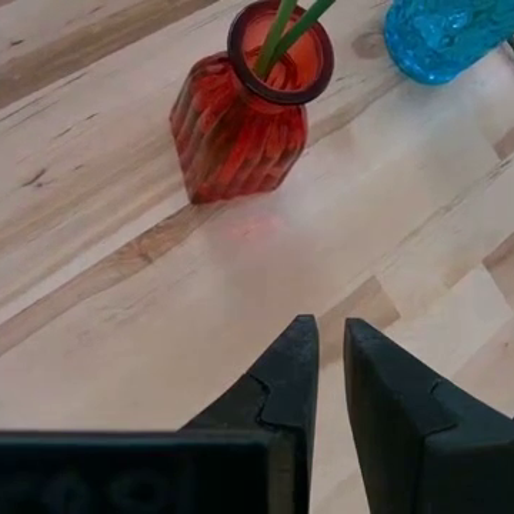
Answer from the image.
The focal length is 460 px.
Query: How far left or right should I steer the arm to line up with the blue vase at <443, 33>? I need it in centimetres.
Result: I'd say 7.3 cm right.
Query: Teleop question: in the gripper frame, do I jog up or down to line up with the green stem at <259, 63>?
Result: The gripper should go up.
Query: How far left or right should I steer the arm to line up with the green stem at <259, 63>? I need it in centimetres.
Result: I'd say 2.2 cm left.
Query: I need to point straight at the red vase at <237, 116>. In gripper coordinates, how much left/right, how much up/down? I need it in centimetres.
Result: Move 3.1 cm left and 4.7 cm up.
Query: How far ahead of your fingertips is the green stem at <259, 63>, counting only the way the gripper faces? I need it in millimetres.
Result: Looks like 79 mm.
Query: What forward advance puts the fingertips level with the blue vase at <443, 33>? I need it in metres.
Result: About 0.190 m along the axis.
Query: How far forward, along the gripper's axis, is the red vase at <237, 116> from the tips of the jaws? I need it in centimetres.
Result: 8.7 cm.
